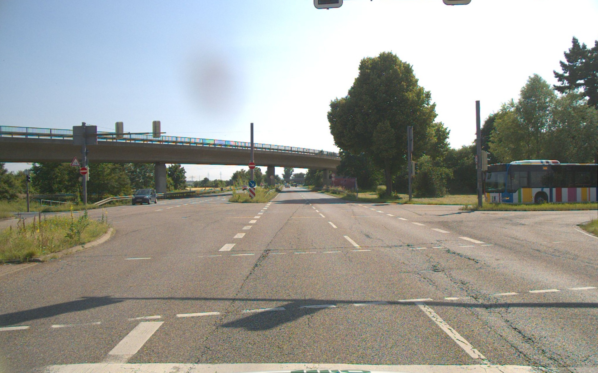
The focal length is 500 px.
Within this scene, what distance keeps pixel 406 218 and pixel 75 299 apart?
1764 cm

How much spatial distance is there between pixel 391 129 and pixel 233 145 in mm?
35300

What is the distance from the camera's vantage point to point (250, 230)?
1683 centimetres

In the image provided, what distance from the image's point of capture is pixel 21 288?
7.37m

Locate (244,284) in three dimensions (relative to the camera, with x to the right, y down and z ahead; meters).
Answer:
(-0.91, 1.48, 7.69)

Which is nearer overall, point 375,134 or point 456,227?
point 456,227

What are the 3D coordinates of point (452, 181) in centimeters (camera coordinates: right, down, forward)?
(2274, -24, 7684)

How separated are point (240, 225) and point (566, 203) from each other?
2148 cm

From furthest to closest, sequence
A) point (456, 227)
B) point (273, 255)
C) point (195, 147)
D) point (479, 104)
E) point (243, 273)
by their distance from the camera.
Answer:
point (195, 147) → point (479, 104) → point (456, 227) → point (273, 255) → point (243, 273)

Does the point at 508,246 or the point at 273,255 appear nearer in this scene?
the point at 273,255

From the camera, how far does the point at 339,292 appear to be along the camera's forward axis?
7.13 metres

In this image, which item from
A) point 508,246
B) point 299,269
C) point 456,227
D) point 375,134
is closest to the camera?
point 299,269

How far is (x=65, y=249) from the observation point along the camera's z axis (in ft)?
36.4

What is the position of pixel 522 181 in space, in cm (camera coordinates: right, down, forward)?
(1491, -13, 3426)

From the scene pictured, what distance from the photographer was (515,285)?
775 centimetres

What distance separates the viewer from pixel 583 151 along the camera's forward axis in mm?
48138

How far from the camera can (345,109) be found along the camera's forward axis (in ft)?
171

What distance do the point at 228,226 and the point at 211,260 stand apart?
29.0 ft

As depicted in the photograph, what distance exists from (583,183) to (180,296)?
35.1 m

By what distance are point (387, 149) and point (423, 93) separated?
714 centimetres

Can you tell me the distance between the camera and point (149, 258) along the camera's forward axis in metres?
10.4

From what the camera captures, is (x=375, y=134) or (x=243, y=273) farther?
(x=375, y=134)

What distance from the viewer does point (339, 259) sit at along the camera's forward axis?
34.3 feet
